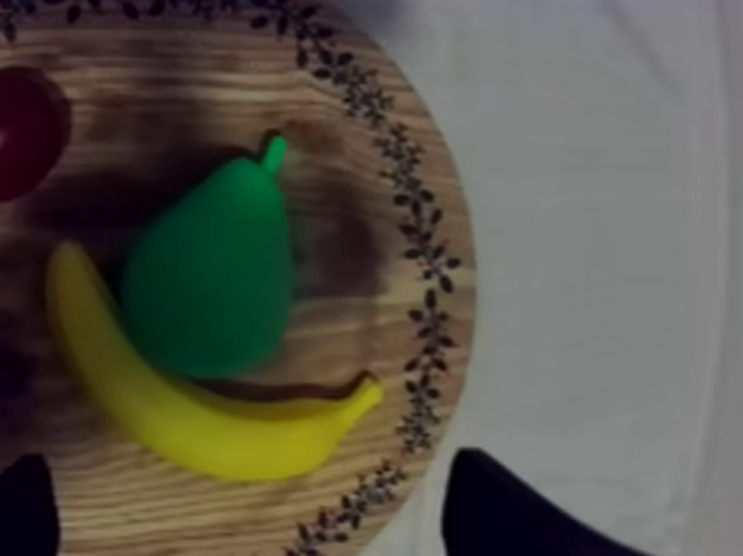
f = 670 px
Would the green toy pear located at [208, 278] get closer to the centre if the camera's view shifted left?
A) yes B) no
A) yes
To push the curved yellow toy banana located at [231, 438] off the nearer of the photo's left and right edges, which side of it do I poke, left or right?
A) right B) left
A) right
